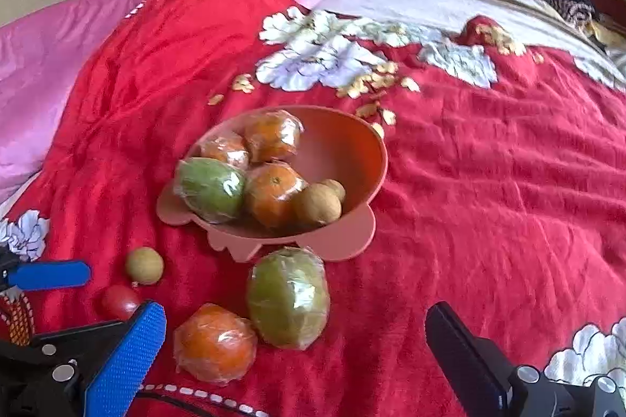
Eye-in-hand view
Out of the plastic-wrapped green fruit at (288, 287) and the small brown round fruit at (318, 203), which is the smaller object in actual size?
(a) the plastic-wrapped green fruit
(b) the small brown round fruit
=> (b) the small brown round fruit
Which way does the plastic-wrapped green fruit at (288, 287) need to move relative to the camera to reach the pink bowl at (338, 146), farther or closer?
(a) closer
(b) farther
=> (b) farther
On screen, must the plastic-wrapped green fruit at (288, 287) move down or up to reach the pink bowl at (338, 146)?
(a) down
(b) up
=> (b) up
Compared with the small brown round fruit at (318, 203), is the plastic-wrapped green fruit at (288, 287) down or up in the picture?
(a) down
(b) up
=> (a) down
